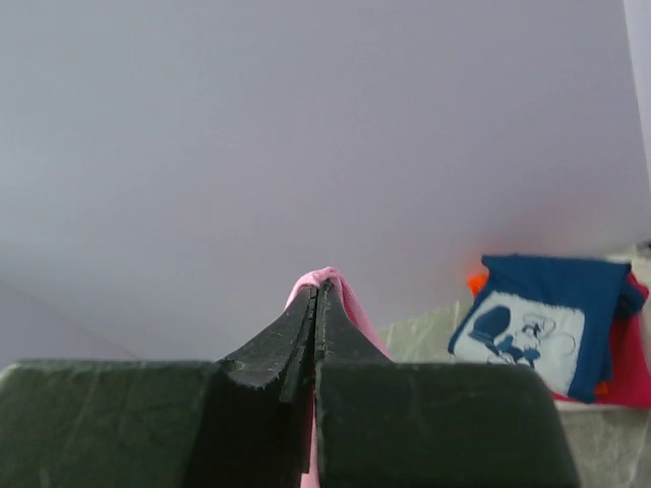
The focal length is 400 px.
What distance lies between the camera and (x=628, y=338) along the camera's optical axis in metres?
0.551

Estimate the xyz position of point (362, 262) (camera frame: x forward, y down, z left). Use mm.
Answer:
(774, 40, -56)

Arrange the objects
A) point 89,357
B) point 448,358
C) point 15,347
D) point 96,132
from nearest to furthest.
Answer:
1. point 96,132
2. point 448,358
3. point 15,347
4. point 89,357

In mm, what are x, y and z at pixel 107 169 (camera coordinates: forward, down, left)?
(659, -121, 375)

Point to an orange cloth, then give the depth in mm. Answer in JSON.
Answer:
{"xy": [476, 279], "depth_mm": 764}

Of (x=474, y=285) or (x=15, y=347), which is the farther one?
(x=15, y=347)

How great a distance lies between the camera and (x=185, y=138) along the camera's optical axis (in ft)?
2.013

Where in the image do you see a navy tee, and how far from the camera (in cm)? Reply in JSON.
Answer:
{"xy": [535, 323], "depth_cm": 58.6}

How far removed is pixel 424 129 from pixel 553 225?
29.9cm

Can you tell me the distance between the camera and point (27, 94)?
572 mm

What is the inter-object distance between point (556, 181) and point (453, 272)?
9.74 inches

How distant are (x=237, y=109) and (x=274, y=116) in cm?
5.3

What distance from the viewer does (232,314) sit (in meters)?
0.908

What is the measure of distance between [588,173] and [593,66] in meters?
0.170

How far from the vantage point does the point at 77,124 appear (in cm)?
60.4

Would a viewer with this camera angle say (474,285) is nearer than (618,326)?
No

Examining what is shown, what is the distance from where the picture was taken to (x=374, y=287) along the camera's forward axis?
2.681 feet

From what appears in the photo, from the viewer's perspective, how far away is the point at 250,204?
0.695 meters

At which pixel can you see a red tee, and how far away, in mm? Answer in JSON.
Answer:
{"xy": [632, 368], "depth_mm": 531}

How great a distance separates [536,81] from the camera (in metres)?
0.528
